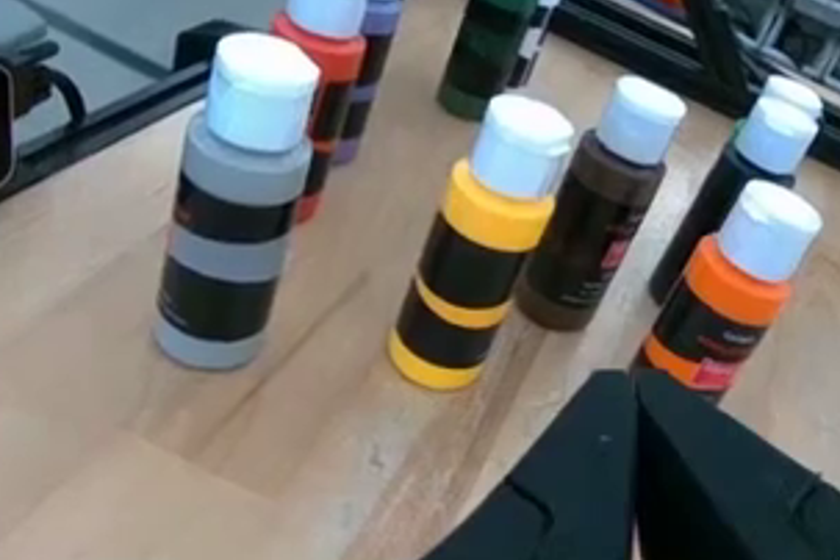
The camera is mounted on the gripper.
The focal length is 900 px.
Prompt: Width across the white cap at (267, 76), please.
Response: 1.0in.

Prompt: Would you say the orange bottle at (317, 23) or the white cap at (267, 76) is farther from the camera?
Response: The orange bottle.

